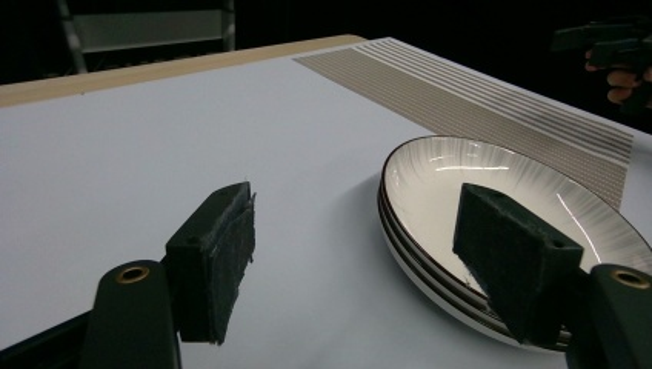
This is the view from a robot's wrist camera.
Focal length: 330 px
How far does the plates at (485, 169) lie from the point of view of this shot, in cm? About 29.7 centimeters from the camera.
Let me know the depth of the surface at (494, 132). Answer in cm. 43.3 centimeters, roughly.
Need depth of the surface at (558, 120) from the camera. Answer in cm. Close to 50.4 centimeters.
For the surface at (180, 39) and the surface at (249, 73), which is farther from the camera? The surface at (180, 39) is the more distant one.
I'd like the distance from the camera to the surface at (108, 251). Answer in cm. Depth: 20.2 centimeters.
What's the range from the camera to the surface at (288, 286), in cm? It's about 20.9 centimeters away.
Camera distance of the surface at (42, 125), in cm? It's roughly 28.4 centimeters from the lens.
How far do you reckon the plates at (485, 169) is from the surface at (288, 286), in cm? Somewhere around 20.2 centimeters.
